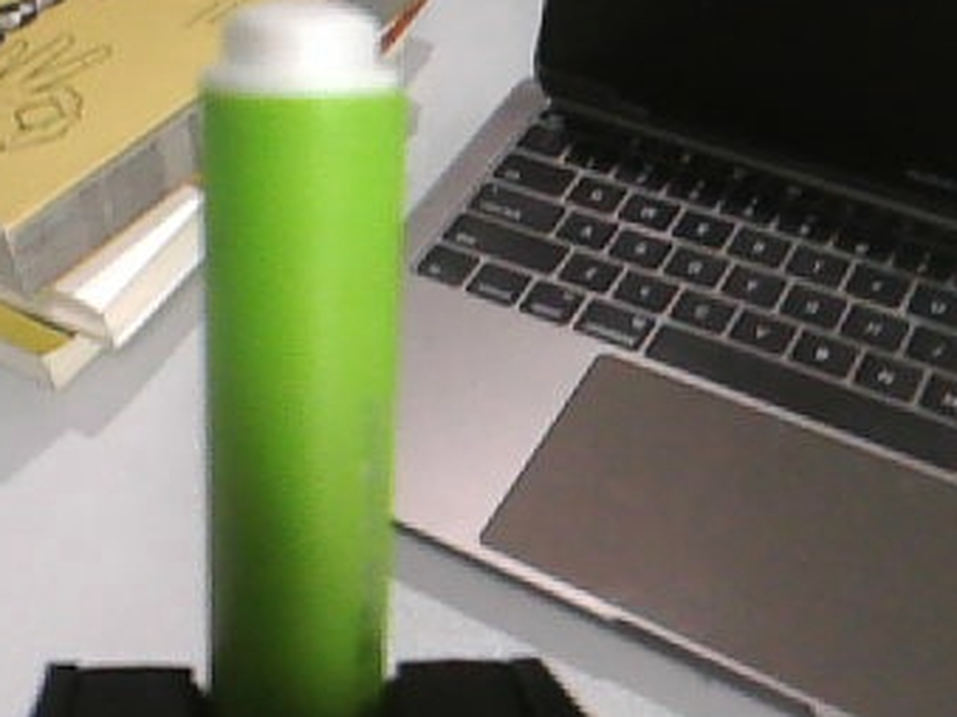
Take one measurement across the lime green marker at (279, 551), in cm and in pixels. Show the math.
True size ≈ 1.3 cm
Opposite edges: (213, 551), (390, 551)
Size in pixels = 390 - 213 = 177 px
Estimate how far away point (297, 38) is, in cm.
8.9
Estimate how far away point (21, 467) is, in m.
0.431
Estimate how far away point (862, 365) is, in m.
0.425
